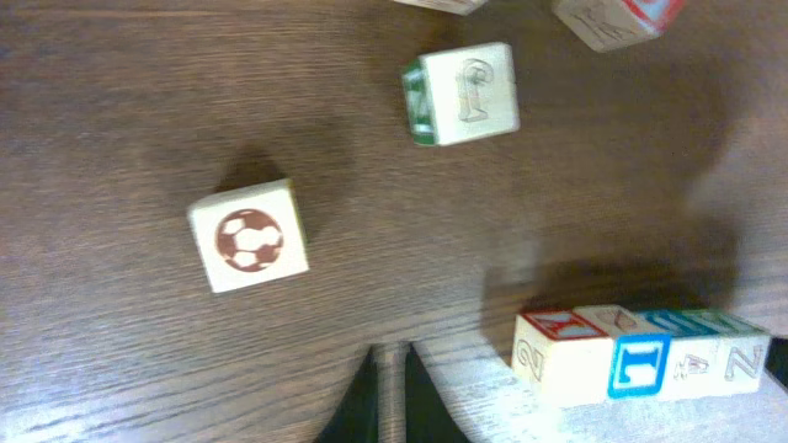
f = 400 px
- Could a parallel gripper set to 8cm close around the soccer-ball block @ (244, 220)? Return a boolean.
= True
